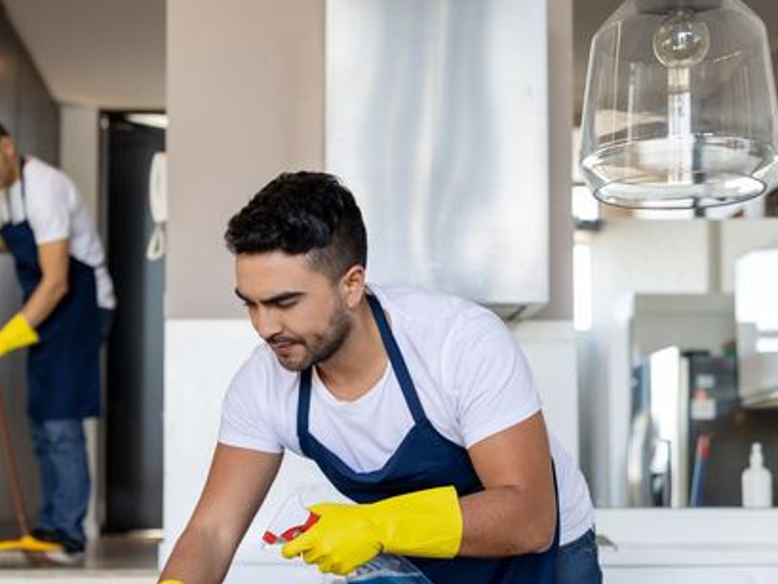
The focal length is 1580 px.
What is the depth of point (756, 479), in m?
3.883
